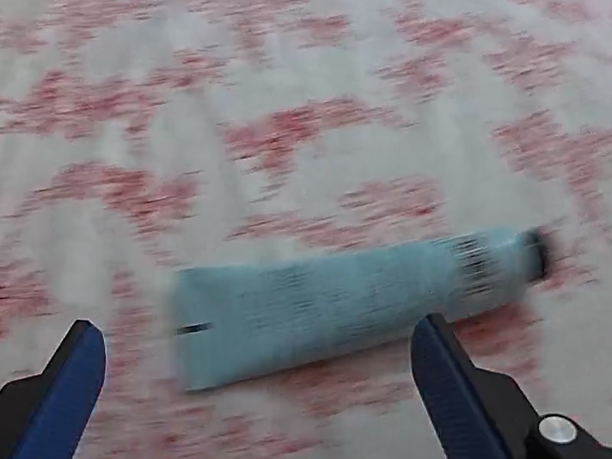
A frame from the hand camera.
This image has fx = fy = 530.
How far off is the light blue tube at [353, 306] from the flowered cloth at [177, 61]? Use centimetres. A rough figure will do. Reply in plain English. -> Best guess: 14 centimeters.
Before I do anything, I need to know how wide the light blue tube at [353, 306] is. Use centimetres. A rough figure will do. Reply in plain English. -> Maybe 3 centimeters.
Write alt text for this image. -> A pale blue tube rests on red-and-white fabric near the dark fingers of a gripper.
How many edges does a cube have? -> A cube has 12 edges.
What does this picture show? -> A blurry view from a gripper shows a light blue squeeze tube with a dark cap lying on a white cloth with a red pattern.
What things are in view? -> In view are a light blue tube with a dark cap, a red and white patterned cloth, and two dark gripper fingers.
